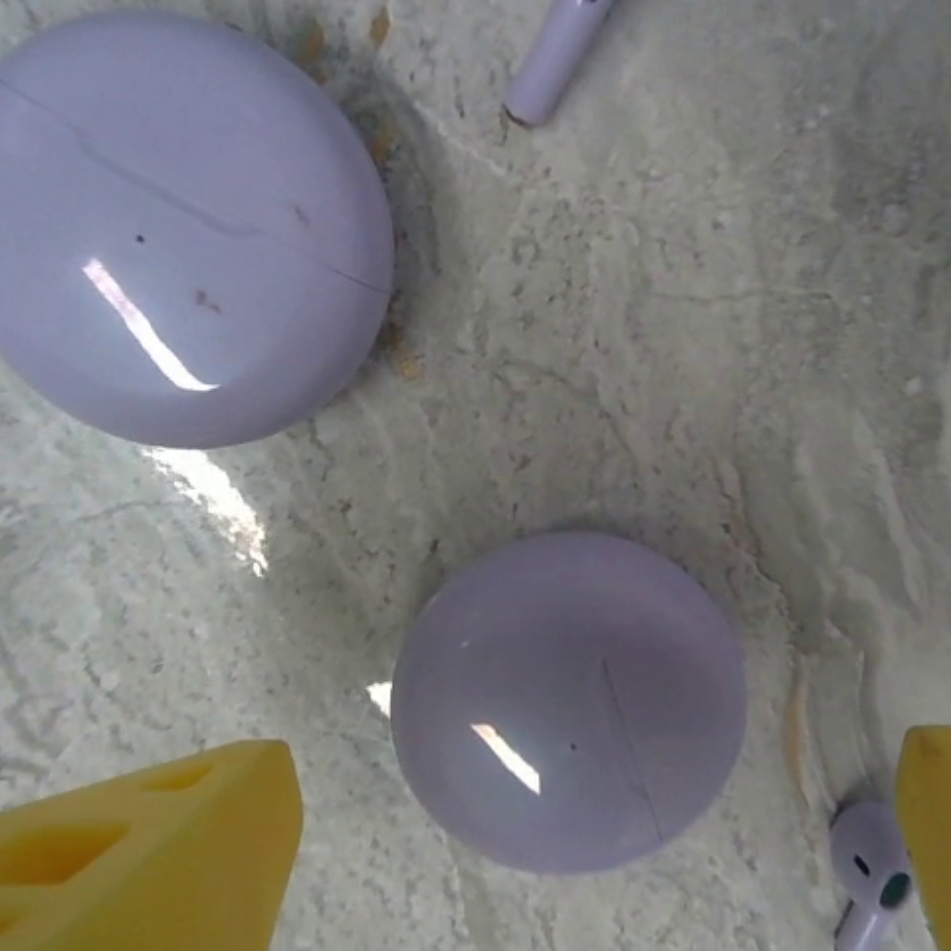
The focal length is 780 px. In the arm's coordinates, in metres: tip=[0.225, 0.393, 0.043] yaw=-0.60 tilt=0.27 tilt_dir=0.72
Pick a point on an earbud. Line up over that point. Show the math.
Earbud: at (567, 34)
Spot straight below the gripper: (592, 730)
Gap right in the image ~ -0.001 m
Gap up in the image ~ 0.088 m
Image right, in the arm's axes = (cos(yaw), sin(yaw)) = (cos(-0.60), sin(-0.60)) = (0.825, -0.565)
Image up, in the arm's axes = (-sin(yaw), cos(yaw)) = (0.565, 0.825)
Move = gap right * image right + gap up * image up = -0.001 * (0.825, -0.565) + 0.088 * (0.565, 0.825) = (0.049, 0.073) m
Goal = tip + move = (0.225, 0.393) + (0.049, 0.073) = (0.274, 0.466) m
Distance to move = sqrt(0.049**2 + 0.073**2) = 0.088 m
Lined up already (within 0.02 m)? 0.088 >= 0.02, so no
